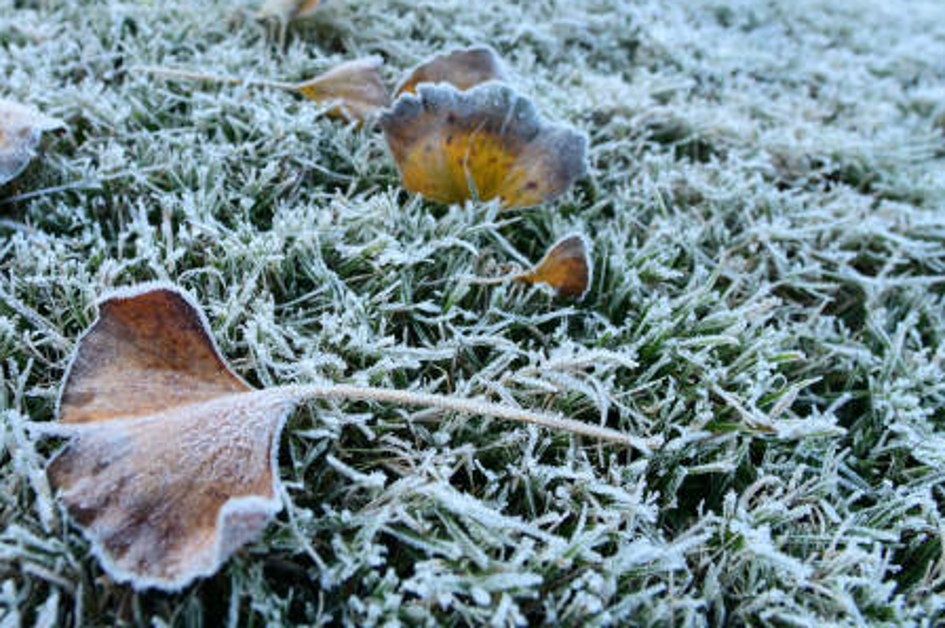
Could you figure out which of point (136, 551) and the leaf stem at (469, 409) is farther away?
It's the leaf stem at (469, 409).
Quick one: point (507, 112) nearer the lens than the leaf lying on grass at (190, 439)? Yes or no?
No.
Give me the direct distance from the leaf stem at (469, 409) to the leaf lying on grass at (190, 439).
~5 centimetres
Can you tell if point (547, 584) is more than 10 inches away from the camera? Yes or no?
No.
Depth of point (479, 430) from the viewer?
That's 14 centimetres.
